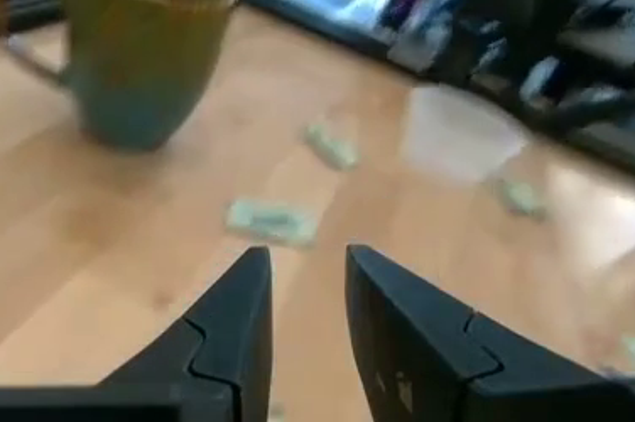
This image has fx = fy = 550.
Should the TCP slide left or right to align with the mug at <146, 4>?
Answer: Left
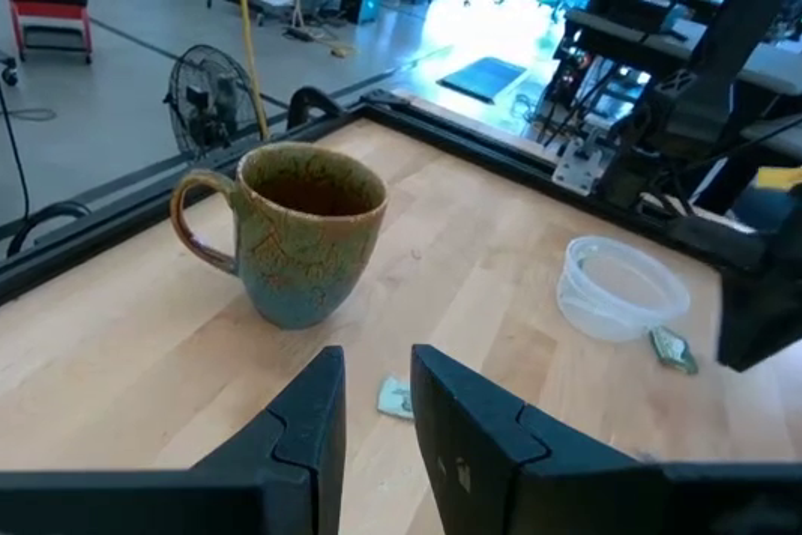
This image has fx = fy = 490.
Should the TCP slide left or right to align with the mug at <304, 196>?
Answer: Left
